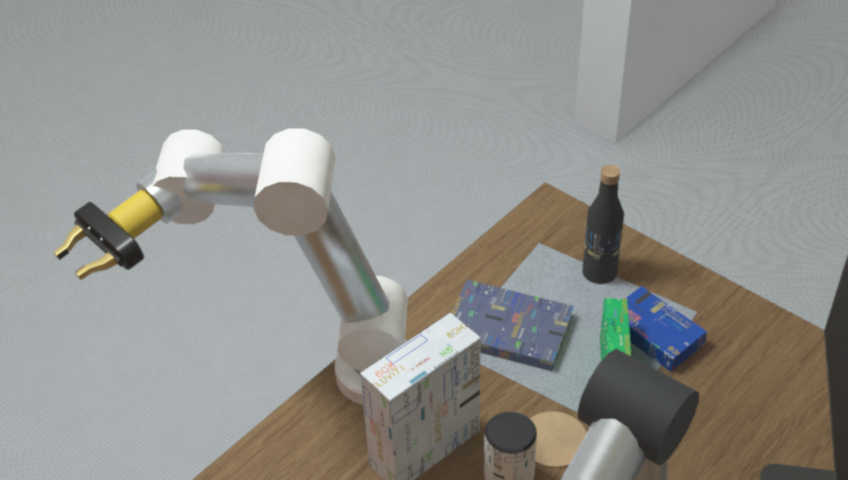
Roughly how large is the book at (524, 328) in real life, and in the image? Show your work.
True size ~ 18.8 cm
Opposite edges: (453, 310), (563, 339)
Apparent size = sqrt((563 - 453)**2 + (339 - 310)**2) = 114 px
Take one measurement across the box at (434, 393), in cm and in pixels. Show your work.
True size ~ 19.5 cm
Opposite edges: (367, 439), (479, 364)
Apparent size = sqrt((479 - 367)**2 + (439 - 364)**2) = 135 px
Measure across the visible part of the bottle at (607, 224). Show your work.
True size ~ 5.7 cm
Opposite edges: (587, 222), (622, 226)
Apparent size = sqrt((622 - 587)**2 + (226 - 222)**2) = 35 px
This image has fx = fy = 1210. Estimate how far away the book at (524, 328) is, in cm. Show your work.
Depth = focal length * true size / apparent size = 1210 * 18.8 / 114 = 199.5 cm
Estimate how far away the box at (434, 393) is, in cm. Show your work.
Depth = focal length * true size / apparent size = 1210 * 19.5 / 135 = 174.8 cm
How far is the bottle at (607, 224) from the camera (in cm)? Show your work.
Depth = focal length * true size / apparent size = 1210 * 5.7 / 35 = 197.1 cm
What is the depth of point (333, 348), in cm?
284.9
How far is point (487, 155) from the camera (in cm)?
333.4
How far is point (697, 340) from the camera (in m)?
1.938
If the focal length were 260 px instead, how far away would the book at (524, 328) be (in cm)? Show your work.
Depth = focal length * true size / apparent size = 260 * 18.8 / 114 = 42.9 cm
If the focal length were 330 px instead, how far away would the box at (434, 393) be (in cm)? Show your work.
Depth = focal length * true size / apparent size = 330 * 19.5 / 135 = 47.7 cm
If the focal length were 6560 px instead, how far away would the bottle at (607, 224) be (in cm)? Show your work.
Depth = focal length * true size / apparent size = 6560 * 5.7 / 35 = 1068.3 cm
